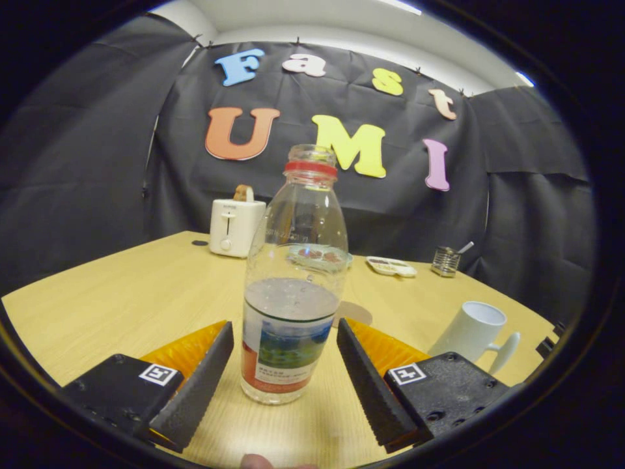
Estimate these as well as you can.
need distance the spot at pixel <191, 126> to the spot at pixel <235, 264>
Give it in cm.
73.4
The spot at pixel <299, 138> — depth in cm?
79.3
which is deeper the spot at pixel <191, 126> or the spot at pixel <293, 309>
spot at pixel <191, 126>
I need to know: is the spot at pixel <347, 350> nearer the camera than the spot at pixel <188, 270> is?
Yep.
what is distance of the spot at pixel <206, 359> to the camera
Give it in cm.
8.3
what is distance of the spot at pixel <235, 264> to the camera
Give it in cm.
50.4
